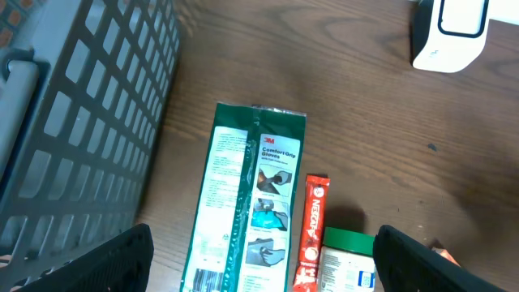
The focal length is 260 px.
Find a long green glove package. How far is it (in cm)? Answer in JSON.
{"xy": [237, 262], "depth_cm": 34.0}
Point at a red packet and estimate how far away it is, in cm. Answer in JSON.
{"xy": [318, 183], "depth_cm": 38.2}
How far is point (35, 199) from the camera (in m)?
0.147
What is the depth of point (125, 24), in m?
0.208
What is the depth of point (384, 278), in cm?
8.7
